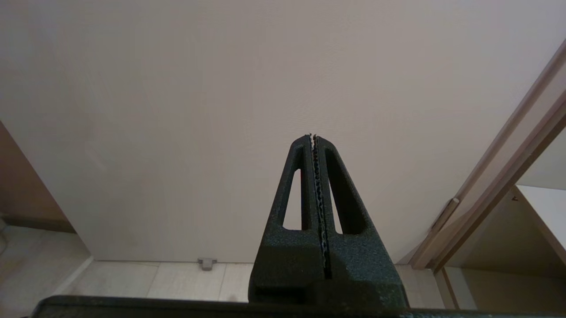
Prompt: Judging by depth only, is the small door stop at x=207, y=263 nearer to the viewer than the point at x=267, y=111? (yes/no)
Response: no

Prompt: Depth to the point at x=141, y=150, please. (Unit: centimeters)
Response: around 38.1 centimeters

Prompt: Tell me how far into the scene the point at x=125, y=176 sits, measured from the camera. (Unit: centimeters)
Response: around 41.2 centimeters

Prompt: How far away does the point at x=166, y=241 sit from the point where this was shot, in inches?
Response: around 20.9 inches

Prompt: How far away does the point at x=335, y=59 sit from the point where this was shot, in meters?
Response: around 0.310 meters

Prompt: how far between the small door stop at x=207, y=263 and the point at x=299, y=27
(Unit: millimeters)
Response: around 487 millimeters

